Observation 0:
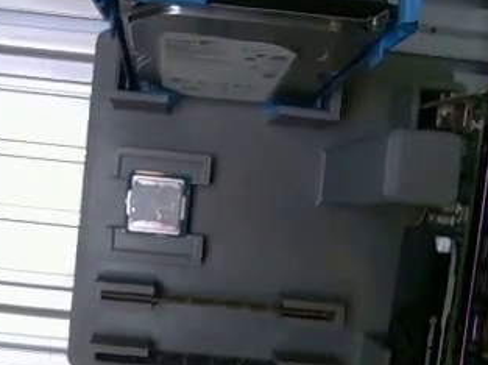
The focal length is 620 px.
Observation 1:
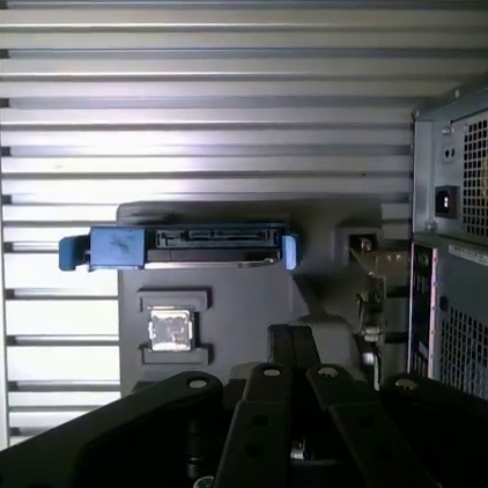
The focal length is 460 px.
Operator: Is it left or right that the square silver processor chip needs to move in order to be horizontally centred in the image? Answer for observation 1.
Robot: Right.
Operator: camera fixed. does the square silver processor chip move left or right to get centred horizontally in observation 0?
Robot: Right.
